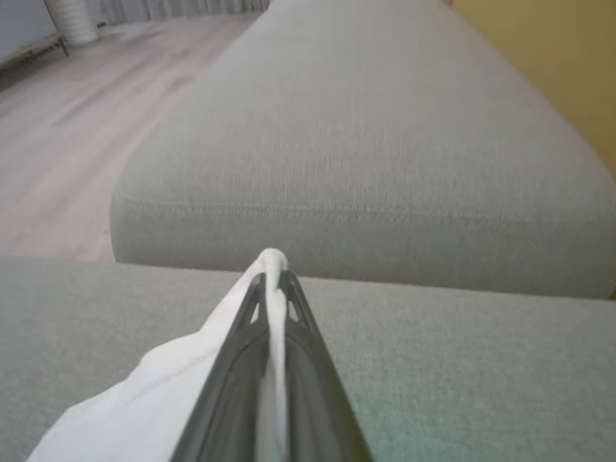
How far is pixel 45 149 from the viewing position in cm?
114.0

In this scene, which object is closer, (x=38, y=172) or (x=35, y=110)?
(x=38, y=172)

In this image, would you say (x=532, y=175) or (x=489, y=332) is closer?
(x=489, y=332)

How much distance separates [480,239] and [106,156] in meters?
1.201

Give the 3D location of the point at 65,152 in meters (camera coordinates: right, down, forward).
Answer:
(-0.915, -0.302, 1.110)

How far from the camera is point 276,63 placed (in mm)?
525

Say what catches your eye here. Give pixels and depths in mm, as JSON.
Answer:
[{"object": "yellow wall", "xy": [597, 77], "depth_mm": 426}]

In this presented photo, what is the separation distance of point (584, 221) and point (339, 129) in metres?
0.239

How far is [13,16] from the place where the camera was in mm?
1754

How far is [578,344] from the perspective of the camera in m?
0.171

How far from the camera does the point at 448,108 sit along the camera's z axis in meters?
0.387

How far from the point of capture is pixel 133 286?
0.200 m

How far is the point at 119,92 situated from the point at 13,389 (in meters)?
1.835

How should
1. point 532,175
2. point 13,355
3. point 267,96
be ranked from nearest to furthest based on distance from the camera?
point 13,355 < point 532,175 < point 267,96

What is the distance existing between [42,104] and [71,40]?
4.241 ft

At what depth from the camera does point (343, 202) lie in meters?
0.306

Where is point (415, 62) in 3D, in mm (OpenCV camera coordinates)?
(153, -242, 494)

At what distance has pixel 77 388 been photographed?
13.6cm
